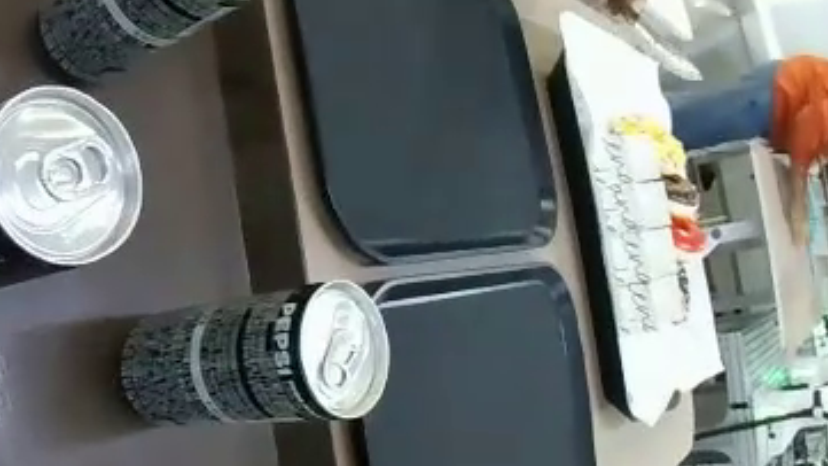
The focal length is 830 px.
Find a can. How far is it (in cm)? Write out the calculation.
Position in the image: (292, 352)
Endpoints: (253, 297), (257, 421)
Span in pixels = √((257 − 253)² + (421 − 297)²) = 124 px
Actual span ≈ 4.7 cm
Depth = focal length × actual span ÷ span in pixels = 830 × 4.7 ÷ 124 = 31.5 cm
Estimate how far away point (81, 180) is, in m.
0.229
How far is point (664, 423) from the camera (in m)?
0.915
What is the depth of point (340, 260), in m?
0.503
